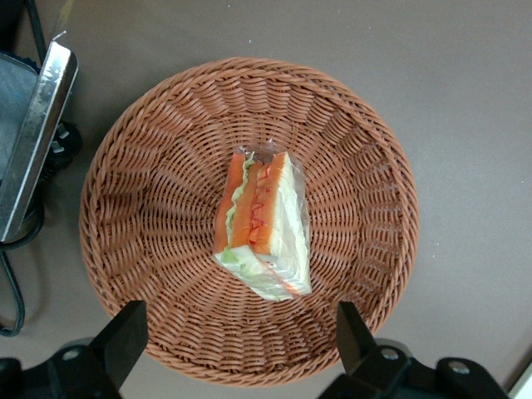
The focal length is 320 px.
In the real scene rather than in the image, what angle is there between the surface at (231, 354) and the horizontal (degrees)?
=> About 55 degrees.
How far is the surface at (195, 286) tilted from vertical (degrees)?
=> About 86 degrees.
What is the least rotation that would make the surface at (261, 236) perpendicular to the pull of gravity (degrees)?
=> About 58 degrees.
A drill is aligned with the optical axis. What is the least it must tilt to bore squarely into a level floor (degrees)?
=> About 10 degrees.
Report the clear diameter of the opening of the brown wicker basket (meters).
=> About 0.272 metres.
